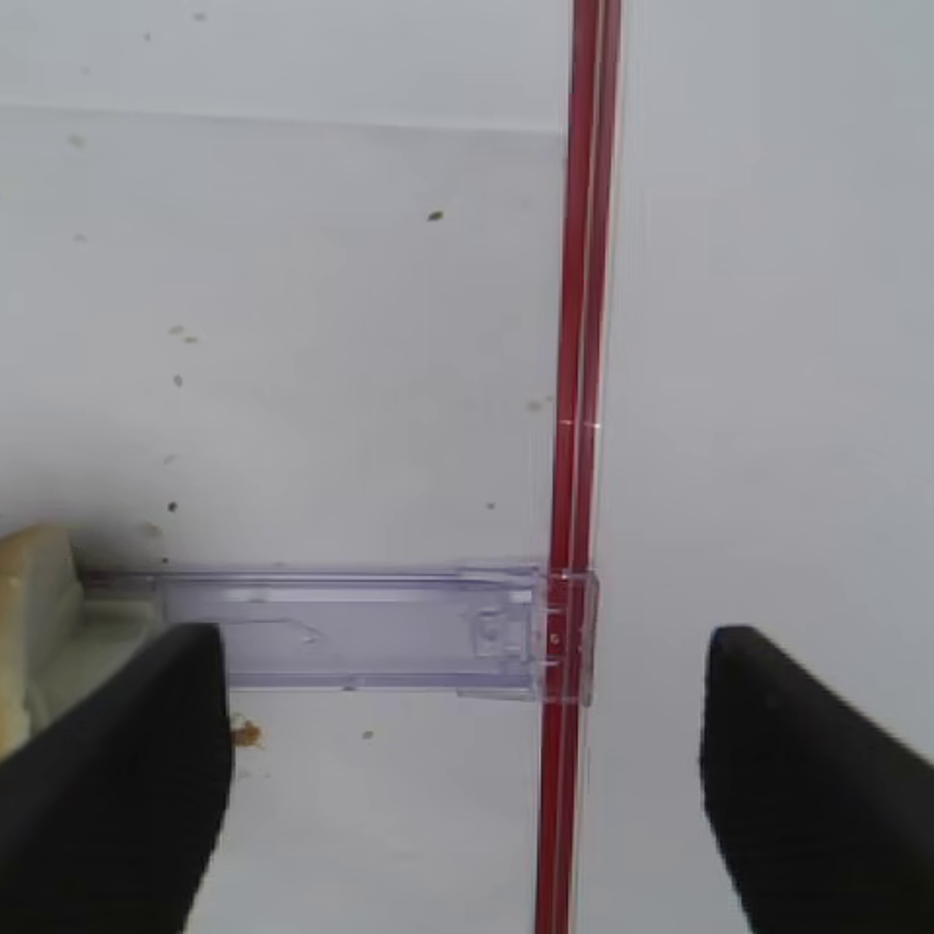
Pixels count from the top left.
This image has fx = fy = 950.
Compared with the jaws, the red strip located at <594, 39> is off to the right.
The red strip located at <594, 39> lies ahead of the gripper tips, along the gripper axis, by 12.8 centimeters.
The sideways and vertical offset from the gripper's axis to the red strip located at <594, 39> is 2.9 centimeters to the right and 7.8 centimeters up.
